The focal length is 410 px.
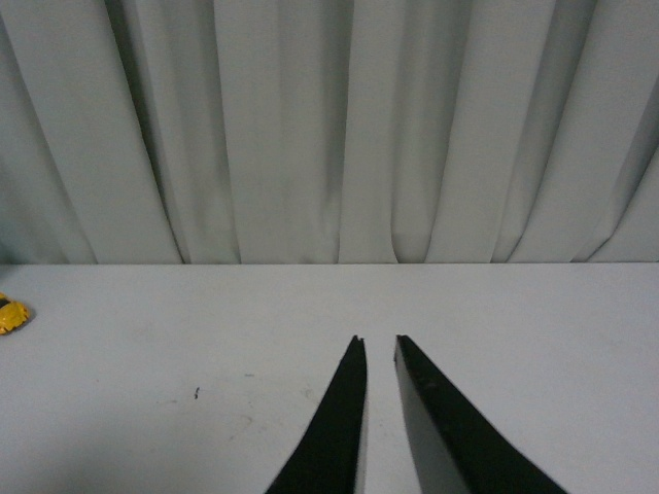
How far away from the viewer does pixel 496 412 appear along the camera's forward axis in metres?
0.387

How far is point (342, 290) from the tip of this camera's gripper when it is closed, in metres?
0.455

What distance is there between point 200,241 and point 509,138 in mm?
421

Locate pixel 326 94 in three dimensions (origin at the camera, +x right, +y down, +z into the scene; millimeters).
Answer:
(-3, -176, 456)

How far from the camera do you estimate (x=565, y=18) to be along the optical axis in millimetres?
413

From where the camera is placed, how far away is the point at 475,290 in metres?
0.556

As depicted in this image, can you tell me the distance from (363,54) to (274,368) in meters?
0.338

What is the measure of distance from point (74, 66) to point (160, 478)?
41.1cm

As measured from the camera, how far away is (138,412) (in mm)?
385

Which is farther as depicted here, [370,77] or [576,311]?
[576,311]

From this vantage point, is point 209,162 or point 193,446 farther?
point 209,162

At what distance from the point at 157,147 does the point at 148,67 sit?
0.341 ft

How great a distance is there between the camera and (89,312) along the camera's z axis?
1.676 feet

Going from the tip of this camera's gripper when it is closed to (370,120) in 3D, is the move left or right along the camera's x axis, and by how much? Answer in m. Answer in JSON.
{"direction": "right", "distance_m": 0.037}

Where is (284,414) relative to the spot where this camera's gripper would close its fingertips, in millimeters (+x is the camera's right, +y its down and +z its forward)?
(-50, 129, 282)

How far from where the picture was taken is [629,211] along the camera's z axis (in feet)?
1.754

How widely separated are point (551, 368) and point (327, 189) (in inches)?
12.93

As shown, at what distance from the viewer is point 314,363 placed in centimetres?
43.8

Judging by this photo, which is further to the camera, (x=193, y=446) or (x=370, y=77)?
(x=370, y=77)

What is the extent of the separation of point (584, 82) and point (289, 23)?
1.029ft

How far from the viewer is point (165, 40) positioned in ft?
1.364

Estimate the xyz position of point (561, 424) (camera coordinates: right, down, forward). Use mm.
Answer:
(214, 160, 375)

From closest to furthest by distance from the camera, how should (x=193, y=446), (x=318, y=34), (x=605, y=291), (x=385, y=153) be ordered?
(x=193, y=446) → (x=318, y=34) → (x=385, y=153) → (x=605, y=291)

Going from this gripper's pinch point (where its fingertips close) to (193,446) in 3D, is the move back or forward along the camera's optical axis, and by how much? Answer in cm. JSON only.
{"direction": "forward", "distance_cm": 25.5}

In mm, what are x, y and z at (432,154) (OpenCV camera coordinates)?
(126, -119, 502)

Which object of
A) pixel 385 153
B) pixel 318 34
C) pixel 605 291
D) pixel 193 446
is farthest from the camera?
pixel 605 291

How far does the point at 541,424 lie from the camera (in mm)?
375
